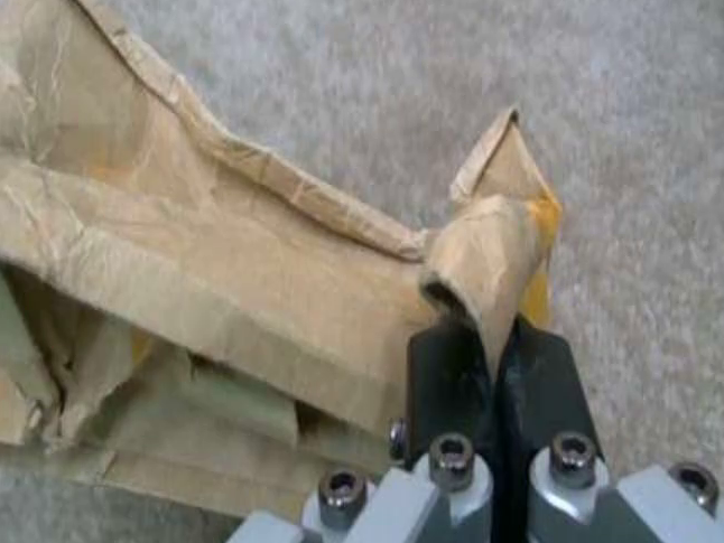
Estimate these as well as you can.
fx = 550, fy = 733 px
Q1. Estimate the distance between the camera and the spot at <650, 118>.
A1. 284mm

Q2. Estimate the distance between the camera and the spot at <38, 130>.
A2. 128mm

Q3. Estimate the distance between the camera and the spot at <86, 111>.
A3. 137mm

Q4. Estimate the distance between the camera and the spot at <472, 43>.
A4. 331mm

